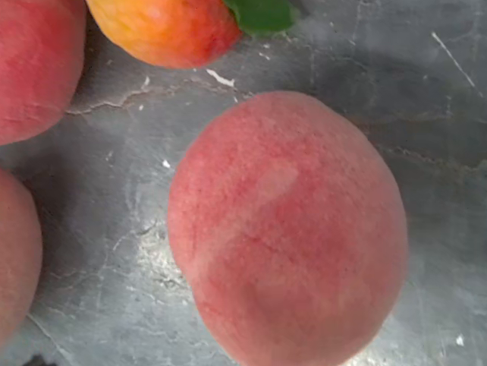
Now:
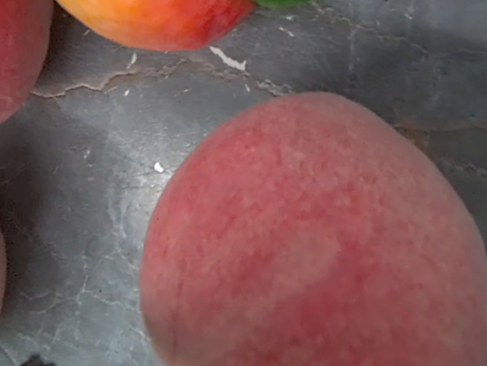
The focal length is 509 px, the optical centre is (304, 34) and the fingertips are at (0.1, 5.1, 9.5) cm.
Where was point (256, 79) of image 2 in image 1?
[242, 92]
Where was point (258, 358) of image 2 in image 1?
[248, 240]
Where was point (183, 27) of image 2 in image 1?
[195, 47]
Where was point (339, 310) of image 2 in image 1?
[298, 208]
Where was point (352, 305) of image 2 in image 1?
[306, 204]
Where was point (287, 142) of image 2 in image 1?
[265, 114]
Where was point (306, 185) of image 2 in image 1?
[277, 137]
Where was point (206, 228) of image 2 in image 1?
[215, 167]
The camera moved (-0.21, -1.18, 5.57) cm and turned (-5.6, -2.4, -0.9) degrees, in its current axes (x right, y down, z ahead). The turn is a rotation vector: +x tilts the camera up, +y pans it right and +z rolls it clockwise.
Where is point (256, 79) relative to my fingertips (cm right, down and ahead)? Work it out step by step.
Same point in image 1: (242, 92)
Lens distortion: small
Without the rotation = (242, 92) rotated by (5.6, 2.4, 0.9) degrees = (263, 41)
Disparity in y = 41 - 79 = -38 px
Pixels from centre = 41 - 34 = 7 px
Depth = (focal length * move down - pixels from centre * move ahead) / disparity = (509 * (-1.18) - 7 * 5.57) / (-38) = (-600.62 - 38.99) / (-38) = -639.61 / (-38) = 16.8 cm
Right of the camera = (x - centre x) * depth / focal length = (256 - 304) * 16.8 / 509 = -1.6 cm
Down from the camera = (y - centre y) * depth / focal length = (79 - 34) * 16.8 / 509 = 1.5 cm
From the fingertips = (right, down, depth) - fingertips = (-1.6, 1.5, 16.8) - (0.1, 5.1, 9.5) = (-1.7, -3.6, 7.3) cm
Would the fingertips close on that exact spot? no
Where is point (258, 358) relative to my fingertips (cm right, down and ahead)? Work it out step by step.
Same point in image 1: (248, 240)
Lens distortion: small
Without the rotation = (248, 240) rotated by (5.6, 2.4, 0.9) degrees = (268, 183)
Disparity in y = 183 - 358 = -175 px
Pixels from centre = 183 - 34 = 149 px
Depth = (focal length * move down - pixels from centre * move ahead) / disparity = (509 * (-1.18) - 149 * 5.57) / (-175) = (-600.62 - 829.93) / (-175) = -1430.55 / (-175) = 8.2 cm
Right of the camera ~ -0.7 cm
Down from the camera ~ 4.8 cm
From the fingertips = (right, down, depth) - fingertips = (-0.7, 4.8, 8.2) - (0.1, 5.1, 9.5) = (-0.8, -0.3, -1.3) cm
Would the fingertips close on that exact spot? yes
